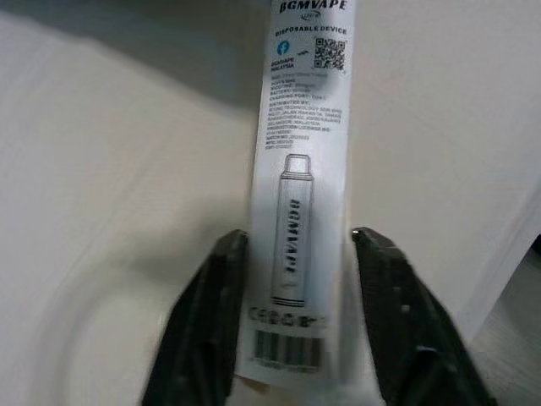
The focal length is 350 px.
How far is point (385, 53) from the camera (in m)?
0.142
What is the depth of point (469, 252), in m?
0.135
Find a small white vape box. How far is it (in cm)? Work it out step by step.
Position in the image: (302, 194)
Endpoints: (252, 189), (344, 195)
Apparent size = √((344 − 252)² + (195 − 189)²) = 92 px
Real size ≈ 2.9 cm
Depth = focal length × real size / apparent size = 350 × 2.9 / 92 = 11.0 cm
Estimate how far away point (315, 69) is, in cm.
11.1
